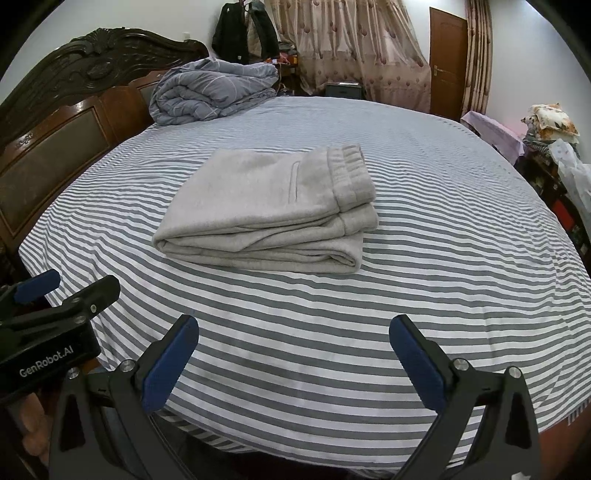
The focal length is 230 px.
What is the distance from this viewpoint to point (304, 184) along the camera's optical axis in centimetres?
29.4

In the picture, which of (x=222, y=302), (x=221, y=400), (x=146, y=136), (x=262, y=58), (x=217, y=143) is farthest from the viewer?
(x=262, y=58)

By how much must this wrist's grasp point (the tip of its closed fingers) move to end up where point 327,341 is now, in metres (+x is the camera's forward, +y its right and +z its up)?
(0.077, 0.031, -0.051)

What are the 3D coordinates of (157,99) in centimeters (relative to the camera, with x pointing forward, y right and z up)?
(82.6, -70.8, 78.9)

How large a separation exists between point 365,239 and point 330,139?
0.406 metres

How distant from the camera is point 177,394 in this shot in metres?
0.178

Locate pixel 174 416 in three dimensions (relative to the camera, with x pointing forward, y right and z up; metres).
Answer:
(0.165, -0.124, -0.173)

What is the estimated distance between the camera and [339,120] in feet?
2.387

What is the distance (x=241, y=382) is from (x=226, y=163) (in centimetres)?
32.2

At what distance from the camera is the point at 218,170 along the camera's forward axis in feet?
1.101

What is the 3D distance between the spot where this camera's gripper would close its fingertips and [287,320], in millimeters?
101

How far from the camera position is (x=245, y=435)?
0.521 ft

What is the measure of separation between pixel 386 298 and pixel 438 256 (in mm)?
108

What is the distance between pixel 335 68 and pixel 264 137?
116.30 inches

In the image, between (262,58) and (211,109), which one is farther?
(262,58)

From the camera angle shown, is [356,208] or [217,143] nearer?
[356,208]

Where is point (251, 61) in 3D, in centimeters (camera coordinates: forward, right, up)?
(168.4, -43.1, 193.3)

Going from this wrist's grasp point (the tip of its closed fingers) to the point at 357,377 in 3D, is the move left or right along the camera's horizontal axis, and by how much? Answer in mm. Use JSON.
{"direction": "right", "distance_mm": 58}

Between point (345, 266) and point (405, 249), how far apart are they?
92 millimetres

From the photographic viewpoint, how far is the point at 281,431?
15.7cm

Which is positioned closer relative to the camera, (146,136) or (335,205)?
(335,205)

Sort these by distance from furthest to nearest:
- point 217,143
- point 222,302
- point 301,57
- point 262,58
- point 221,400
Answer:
point 301,57 → point 262,58 → point 217,143 → point 222,302 → point 221,400

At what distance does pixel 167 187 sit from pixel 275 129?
0.400 meters

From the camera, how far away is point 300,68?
97.71 inches

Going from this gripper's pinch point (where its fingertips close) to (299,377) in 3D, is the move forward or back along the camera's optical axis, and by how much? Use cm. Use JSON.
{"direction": "forward", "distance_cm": 5.7}

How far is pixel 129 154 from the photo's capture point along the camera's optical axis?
67.2cm

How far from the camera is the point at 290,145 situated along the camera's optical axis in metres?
0.537
